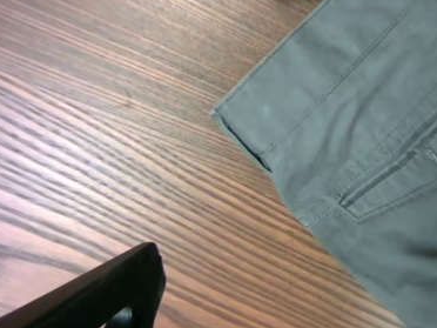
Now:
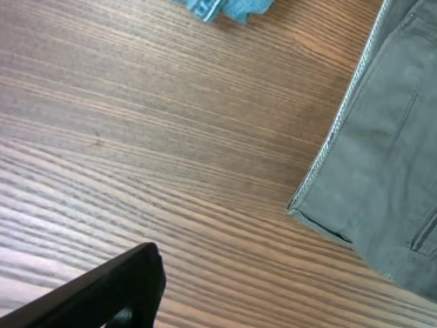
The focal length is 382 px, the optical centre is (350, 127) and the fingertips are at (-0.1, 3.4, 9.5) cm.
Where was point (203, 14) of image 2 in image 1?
out of view
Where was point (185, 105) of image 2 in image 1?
[224, 75]
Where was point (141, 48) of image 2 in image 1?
[185, 7]
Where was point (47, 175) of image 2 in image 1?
[73, 131]
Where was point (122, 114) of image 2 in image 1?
[157, 77]
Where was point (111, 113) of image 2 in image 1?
[145, 74]
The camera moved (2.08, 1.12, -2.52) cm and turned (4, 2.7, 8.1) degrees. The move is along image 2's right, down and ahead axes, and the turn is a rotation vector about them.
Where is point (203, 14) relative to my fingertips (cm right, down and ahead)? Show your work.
In image 1: out of view, so can't triangulate
Depth ≈ 21.5 cm
Right of the camera = (x − centre x) × depth / focal length = (203 − 350) × 21.5 / 382 = -8.3 cm
Down from the camera = (y − centre y) × depth / focal length = (14 − 127) × 21.5 / 382 = -6.4 cm
From the fingertips = (right, down, depth) − fingertips = (-8.3, -6.4, 21.5) − (-0.1, 3.4, 9.5) = (-8.2, -9.8, 12.0) cm
If I closed now, would that point be between the fingertips? no
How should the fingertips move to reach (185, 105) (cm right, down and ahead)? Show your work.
In image 1: (224, 75)
Lens distortion: small
Without the rotation = (224, 75) rotated by (-4, -2.7, -8.1) degrees = (200, 121)
Parallax in y = 121 − 105 = 16 px
Pixels from centre = 121 − 127 = -6 px
Depth = (focal length × move down − pixels from centre × move ahead) / parallax = (382 × 1.12 − (-6) × (-2.52)) / 16 = (427.84 − 15.12) / 16 = 412.72 / 16 = 25.8 cm
Right of the camera = (x − centre x) × depth / focal length = (185 − 350) × 25.8 / 382 = -11.1 cm
Down from the camera = (y − centre y) × depth / focal length = (105 − 127) × 25.8 / 382 = -1.5 cm
From the fingertips = (right, down, depth) − fingertips = (-11.1, -1.5, 25.8) − (-0.1, 3.4, 9.5) = (-11.0, -4.9, 16.3) cm
If I closed now, would that point be between the fingertips? no
